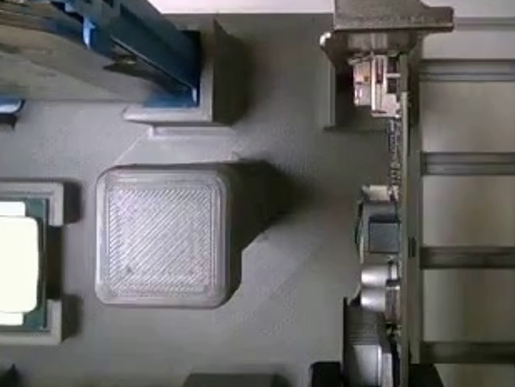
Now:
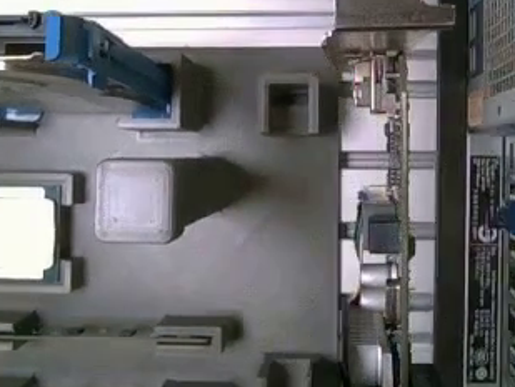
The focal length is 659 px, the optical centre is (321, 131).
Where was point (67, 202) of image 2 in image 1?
[56, 222]
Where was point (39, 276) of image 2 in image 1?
[17, 320]
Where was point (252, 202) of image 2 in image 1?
[304, 221]
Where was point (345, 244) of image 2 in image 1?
[429, 277]
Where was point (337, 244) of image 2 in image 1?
[419, 277]
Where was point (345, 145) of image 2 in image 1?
[428, 145]
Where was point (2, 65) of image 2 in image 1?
out of view
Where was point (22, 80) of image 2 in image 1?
out of view
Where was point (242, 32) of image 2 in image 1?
out of view
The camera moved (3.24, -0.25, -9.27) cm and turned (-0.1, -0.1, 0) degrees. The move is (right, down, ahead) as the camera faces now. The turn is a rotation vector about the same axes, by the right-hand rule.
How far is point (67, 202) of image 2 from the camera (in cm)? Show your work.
In image 1: (56, 222)
Lens distortion: small
Without the rotation = (56, 222) rotated by (0.1, 0.1, 0) degrees = (57, 221)
Parallax in y = 221 − 202 = 19 px
Pixels from centre = 221 − 131 = 90 px
Depth = (focal length × move down − pixels from centre × move ahead) / parallax = (659 × (-0.25) − 90 × (-9.27)) / 19 = (-164.75 − (-834.3)) / 19 = 669.55 / 19 = 35.2 cm
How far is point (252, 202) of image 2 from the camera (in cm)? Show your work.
In image 1: (304, 221)
Lens distortion: small
Without the rotation = (304, 221) rotated by (0.1, 0.1, 0) degrees = (305, 220)
Parallax in x = 305 − 252 = 53 px
Pixels from centre = 305 − 321 = -16 px
Depth = (focal length × move right − pixels from centre × move ahead) / parallax = (659 × 3.24 − (-16) × (-9.27)) / 53 = (2135.16 − 148.32) / 53 = 1986.84 / 53 = 37.5 cm
